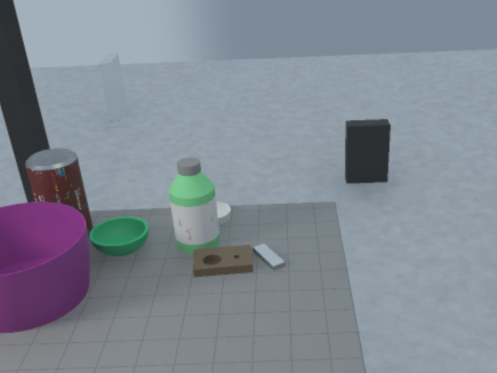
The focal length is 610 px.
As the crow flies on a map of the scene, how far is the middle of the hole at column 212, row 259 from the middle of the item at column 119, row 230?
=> 14.3 cm
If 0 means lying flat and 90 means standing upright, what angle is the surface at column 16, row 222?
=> 85°
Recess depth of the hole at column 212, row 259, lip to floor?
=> 1.0 cm
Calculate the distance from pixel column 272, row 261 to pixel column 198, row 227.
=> 10.8 cm
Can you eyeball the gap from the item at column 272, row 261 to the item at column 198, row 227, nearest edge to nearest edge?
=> 5.2 cm
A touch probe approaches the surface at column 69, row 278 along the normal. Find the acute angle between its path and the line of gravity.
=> 83°
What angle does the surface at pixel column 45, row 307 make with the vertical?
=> 10°
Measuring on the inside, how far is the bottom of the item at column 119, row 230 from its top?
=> 2.1 cm
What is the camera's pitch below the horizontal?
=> 26°
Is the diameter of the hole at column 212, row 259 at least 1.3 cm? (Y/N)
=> Y
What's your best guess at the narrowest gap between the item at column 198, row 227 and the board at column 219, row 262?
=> 0.5 cm
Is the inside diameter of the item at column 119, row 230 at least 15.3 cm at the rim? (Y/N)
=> N
